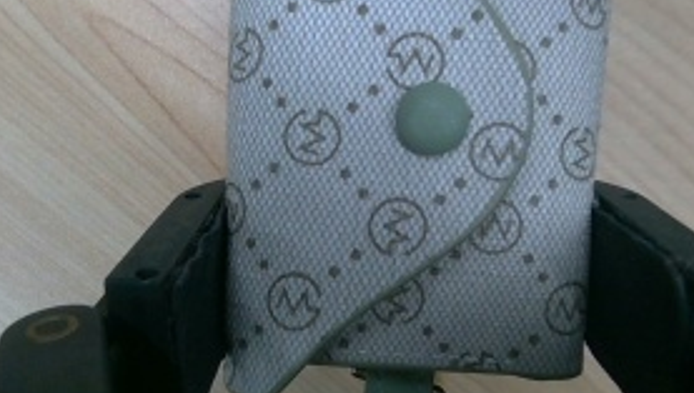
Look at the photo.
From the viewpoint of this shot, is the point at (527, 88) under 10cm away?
Yes.
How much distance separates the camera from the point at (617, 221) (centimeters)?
8cm.
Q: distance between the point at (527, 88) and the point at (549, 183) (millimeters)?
14mm.
